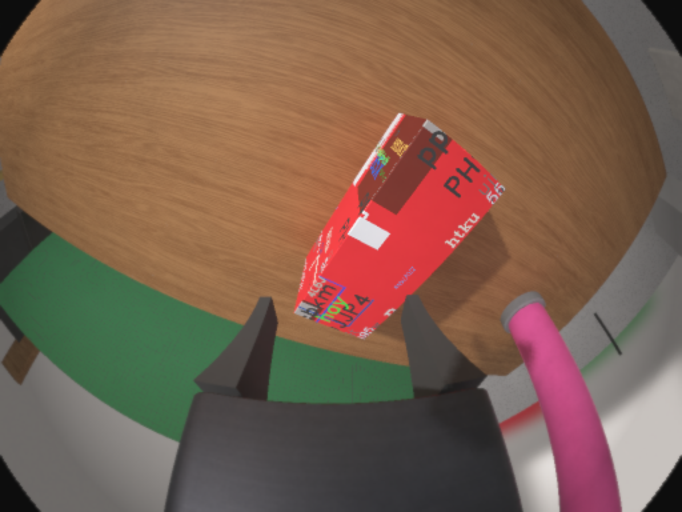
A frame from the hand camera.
(1) how far away is the box at (x=393, y=227) from the camera in this shot
Tell me briefly.
Solution: Roughly 16.5 centimetres.
(2) how far away is the surface at (x=148, y=324) from the camera in this shot
Tell me briefly.
Solution: Roughly 49.3 centimetres.
(3) how far away is the surface at (x=537, y=120) from the camera in this shot
Tell me briefly.
Solution: Roughly 17.9 centimetres.
